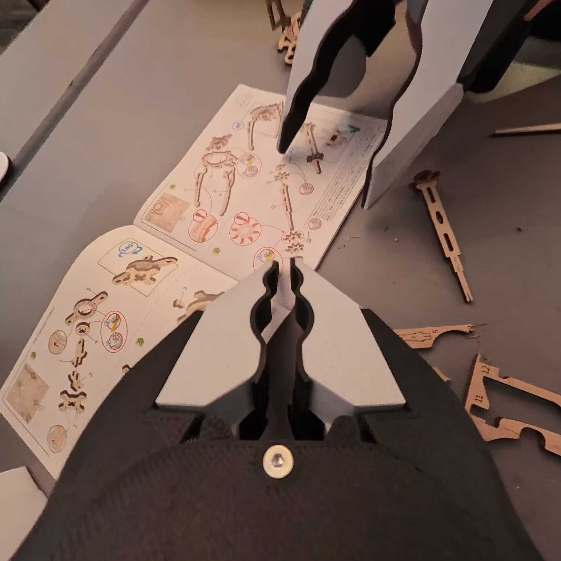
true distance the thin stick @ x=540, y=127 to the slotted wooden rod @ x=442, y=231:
3.8 inches
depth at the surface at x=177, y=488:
1.8 inches
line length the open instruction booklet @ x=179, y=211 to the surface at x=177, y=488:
7.1 inches
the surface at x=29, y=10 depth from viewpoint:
82.7 inches
